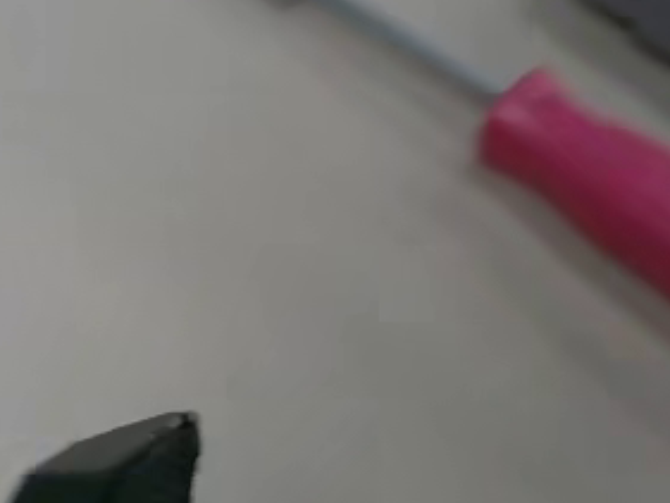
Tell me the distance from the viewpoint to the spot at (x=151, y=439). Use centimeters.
8.8 centimeters

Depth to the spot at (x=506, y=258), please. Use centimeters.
20.1 centimeters

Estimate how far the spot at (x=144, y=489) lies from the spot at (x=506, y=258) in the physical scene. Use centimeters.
13.3 centimeters

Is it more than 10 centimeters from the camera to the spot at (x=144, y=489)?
no

